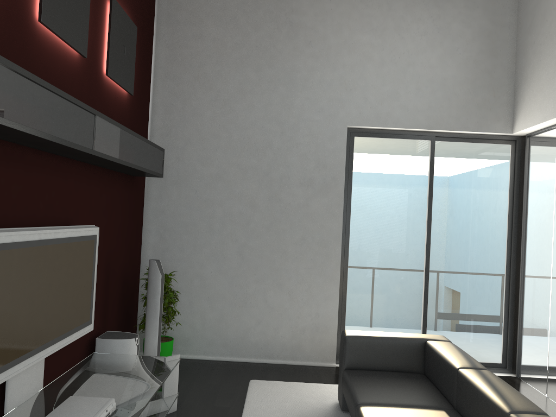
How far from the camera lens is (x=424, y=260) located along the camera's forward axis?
18.0 ft

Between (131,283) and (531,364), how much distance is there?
4.31m

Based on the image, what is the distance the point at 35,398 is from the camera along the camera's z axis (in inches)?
118

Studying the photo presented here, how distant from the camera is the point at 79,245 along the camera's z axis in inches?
131

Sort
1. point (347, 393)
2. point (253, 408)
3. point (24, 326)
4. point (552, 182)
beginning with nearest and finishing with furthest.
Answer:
point (24, 326)
point (347, 393)
point (253, 408)
point (552, 182)

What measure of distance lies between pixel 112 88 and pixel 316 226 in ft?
8.37

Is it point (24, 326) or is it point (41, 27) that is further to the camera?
point (41, 27)

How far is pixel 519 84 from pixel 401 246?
2195mm

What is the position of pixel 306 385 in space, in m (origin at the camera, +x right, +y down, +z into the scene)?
(0.28, 1.72, 4.69)

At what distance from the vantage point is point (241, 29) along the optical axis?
547 cm

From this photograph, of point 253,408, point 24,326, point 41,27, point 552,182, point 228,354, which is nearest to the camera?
point 24,326

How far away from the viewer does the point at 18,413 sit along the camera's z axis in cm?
276

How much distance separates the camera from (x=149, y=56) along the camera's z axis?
211 inches

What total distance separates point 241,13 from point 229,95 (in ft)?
3.12

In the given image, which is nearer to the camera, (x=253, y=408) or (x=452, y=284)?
(x=253, y=408)

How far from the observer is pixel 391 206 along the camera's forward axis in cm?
551

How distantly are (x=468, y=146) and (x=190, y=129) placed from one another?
3.19m

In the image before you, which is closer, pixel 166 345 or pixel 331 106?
pixel 166 345

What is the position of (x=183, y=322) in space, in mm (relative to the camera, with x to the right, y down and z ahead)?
(-1065, 1279, 5414)

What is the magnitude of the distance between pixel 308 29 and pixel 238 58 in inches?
33.8

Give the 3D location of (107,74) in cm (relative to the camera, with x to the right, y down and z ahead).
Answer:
(-143, -113, 405)

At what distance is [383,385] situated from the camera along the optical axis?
12.0ft

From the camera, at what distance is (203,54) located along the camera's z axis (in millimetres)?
5472
